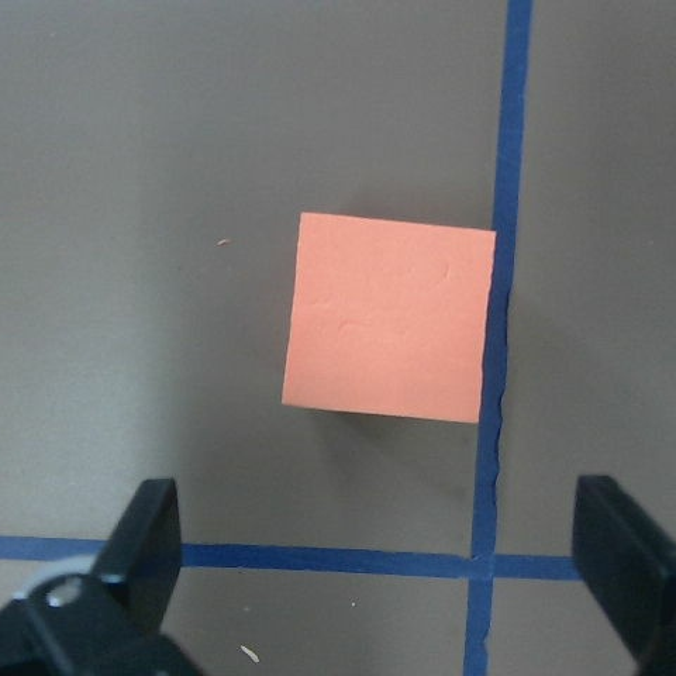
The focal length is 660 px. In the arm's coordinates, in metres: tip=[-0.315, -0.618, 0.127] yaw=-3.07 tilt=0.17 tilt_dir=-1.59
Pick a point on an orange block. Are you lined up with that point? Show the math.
Orange block: pixel (389, 316)
Going straight down, the gripper lands at: (357, 421)
Error right in the image ≈ 0.008 m
Error up in the image ≈ 0.043 m
Image right, in the arm's axes = (cos(yaw), sin(yaw)) = (cos(-3.07), sin(-3.07)) = (-0.997, -0.072)
Image up, in the arm's axes = (-sin(yaw), cos(yaw)) = (0.072, -0.997)
Move = error right × image right + error up × image up = 0.008 × (-0.997, -0.072) + 0.043 × (0.072, -0.997) = (-0.005, -0.043) m
Target = tip + move = (-0.315, -0.618) + (-0.005, -0.043) = (-0.320, -0.661) m
Length of the move = √((-0.005)² + (-0.043)²) = 0.043 m
Lined up (within 0.02 m)? 0.043 ≥ 0.02, so no
